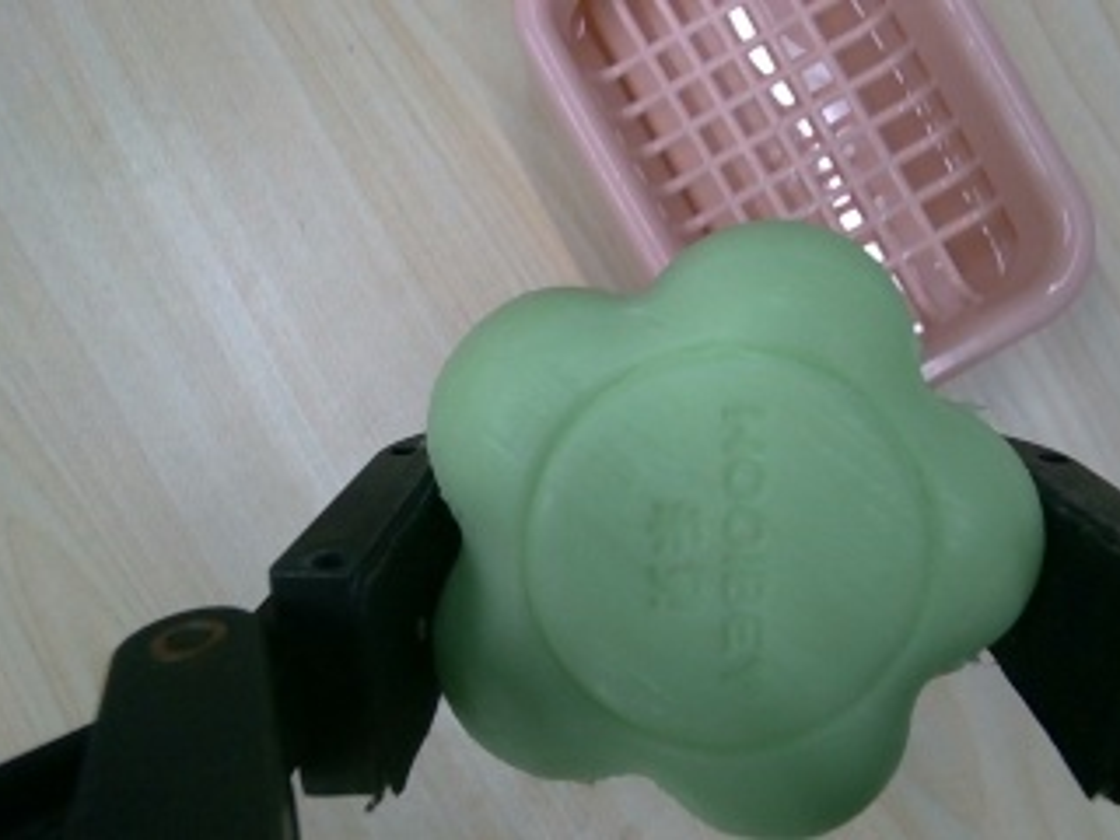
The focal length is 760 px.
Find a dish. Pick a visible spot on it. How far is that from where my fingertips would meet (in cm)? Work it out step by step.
Where the fingertips would meet: at (699, 463), depth ≈ 11.2 cm
Dish: at (880, 159), depth ≈ 17.2 cm
Ahead = object depth - fingertip depth = 17.2 - 11.2 = 6.0 cm
Right of the fingertips ≈ 4.6 cm
Down from the fingertips ≈ -6.5 cm
Total distance = √(ahead² + right² + down²) = √(6.0² + 4.6² + (-6.5)²) = 10.0 cm
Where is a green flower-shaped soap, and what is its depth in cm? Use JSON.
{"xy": [729, 526], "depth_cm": 6.8}
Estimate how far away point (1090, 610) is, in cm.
7.4
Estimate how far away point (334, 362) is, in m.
0.191
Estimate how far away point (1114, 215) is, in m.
0.183
